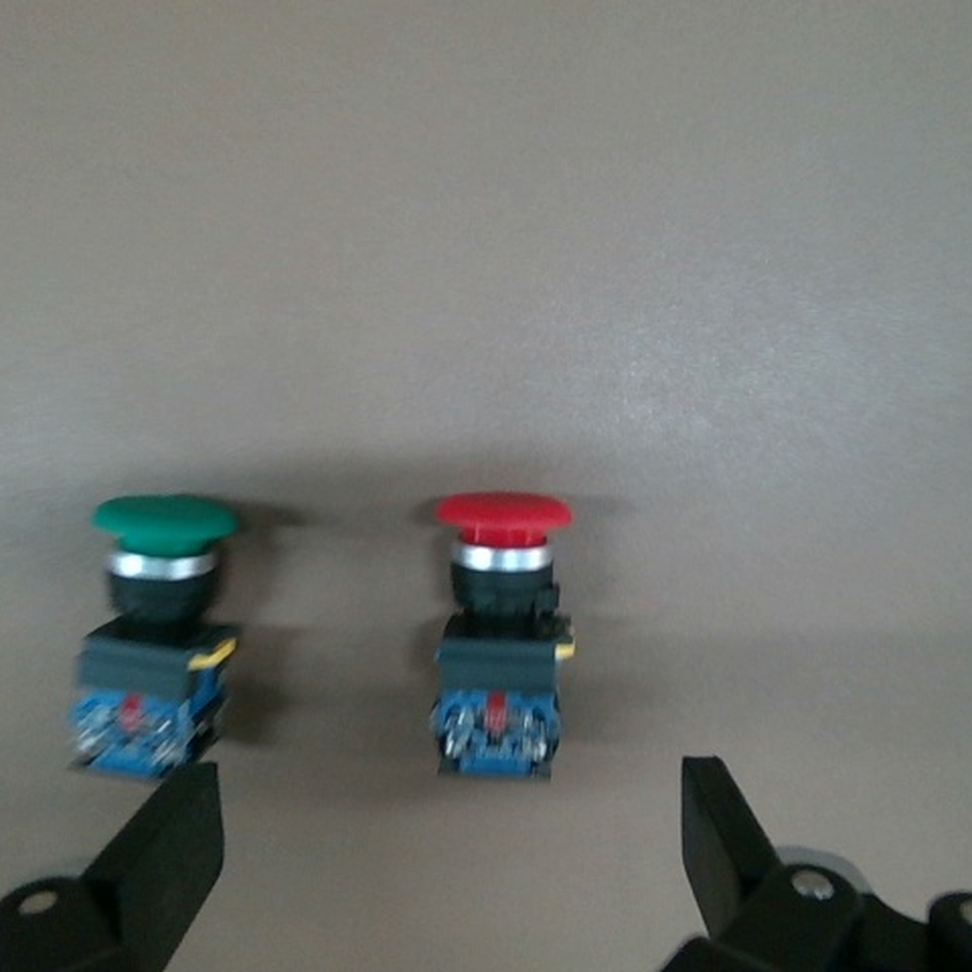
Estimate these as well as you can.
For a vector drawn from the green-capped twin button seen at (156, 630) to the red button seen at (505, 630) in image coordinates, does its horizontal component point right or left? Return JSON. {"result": "right"}
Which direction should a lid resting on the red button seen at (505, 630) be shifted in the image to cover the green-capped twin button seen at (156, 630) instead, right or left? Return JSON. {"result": "left"}
